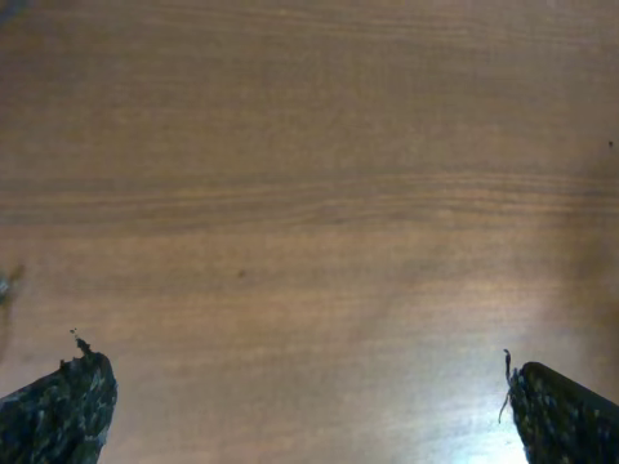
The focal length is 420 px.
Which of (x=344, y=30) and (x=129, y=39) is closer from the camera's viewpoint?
(x=129, y=39)

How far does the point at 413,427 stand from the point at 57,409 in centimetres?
31.4

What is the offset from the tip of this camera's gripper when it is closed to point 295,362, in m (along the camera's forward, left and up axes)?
(0.232, 0.013, -0.068)

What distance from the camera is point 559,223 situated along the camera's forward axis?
1.253ft

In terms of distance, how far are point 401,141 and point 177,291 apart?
0.23 meters

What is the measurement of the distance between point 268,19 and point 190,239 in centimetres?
20.4

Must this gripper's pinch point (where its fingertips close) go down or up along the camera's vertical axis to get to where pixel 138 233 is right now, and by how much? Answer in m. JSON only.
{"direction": "up", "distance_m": 0.032}

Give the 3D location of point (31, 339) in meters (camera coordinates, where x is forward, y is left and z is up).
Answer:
(0.301, 0.197, -0.077)

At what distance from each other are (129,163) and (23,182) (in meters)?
0.08

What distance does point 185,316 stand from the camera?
32.0cm

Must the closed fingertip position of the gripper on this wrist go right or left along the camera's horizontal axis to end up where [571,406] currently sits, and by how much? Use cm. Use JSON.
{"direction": "right", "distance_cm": 4.7}

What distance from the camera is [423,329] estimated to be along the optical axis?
347mm

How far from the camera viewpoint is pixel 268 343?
0.33 meters

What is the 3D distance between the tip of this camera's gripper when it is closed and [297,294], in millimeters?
241

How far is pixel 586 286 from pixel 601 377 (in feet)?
0.27

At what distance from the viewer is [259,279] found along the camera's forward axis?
0.33 meters

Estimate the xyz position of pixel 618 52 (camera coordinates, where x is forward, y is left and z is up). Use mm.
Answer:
(425, -324, 189)

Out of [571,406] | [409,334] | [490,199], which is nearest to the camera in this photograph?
[571,406]

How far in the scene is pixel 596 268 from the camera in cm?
38.1

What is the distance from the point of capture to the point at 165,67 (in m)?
0.35

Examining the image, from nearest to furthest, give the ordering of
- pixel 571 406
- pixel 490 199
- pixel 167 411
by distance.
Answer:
pixel 571 406 → pixel 167 411 → pixel 490 199

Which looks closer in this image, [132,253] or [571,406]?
[571,406]

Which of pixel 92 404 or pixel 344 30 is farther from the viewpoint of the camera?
pixel 344 30

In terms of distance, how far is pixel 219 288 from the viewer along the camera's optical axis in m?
0.33

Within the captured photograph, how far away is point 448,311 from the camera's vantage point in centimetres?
35.2

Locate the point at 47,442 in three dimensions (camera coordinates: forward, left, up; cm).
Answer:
(7.4, 4.6, -3.7)

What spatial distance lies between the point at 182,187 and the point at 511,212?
11.35 inches
